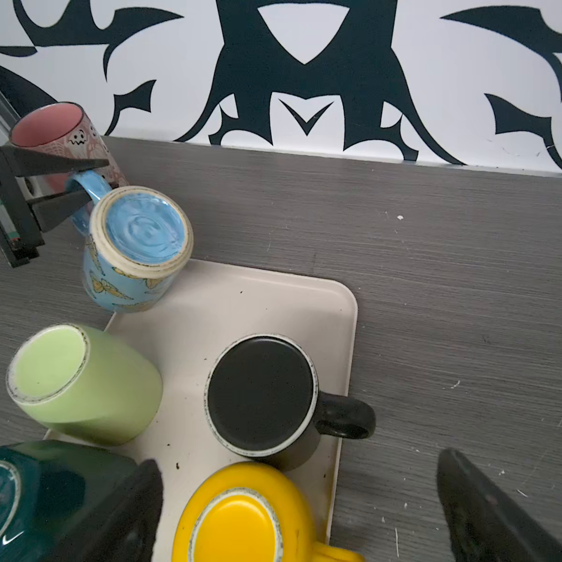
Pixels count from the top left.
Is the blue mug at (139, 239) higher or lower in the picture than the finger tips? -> higher
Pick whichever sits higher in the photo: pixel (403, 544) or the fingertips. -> the fingertips
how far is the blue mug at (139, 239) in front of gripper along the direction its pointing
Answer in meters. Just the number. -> 0.203
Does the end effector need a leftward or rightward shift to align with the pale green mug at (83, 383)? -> left
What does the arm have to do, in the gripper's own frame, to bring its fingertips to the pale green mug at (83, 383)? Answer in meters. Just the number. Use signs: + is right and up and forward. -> [-0.156, -0.076, 0.114]
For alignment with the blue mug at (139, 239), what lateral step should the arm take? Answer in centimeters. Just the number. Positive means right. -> -13.9
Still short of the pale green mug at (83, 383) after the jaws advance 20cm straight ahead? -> no
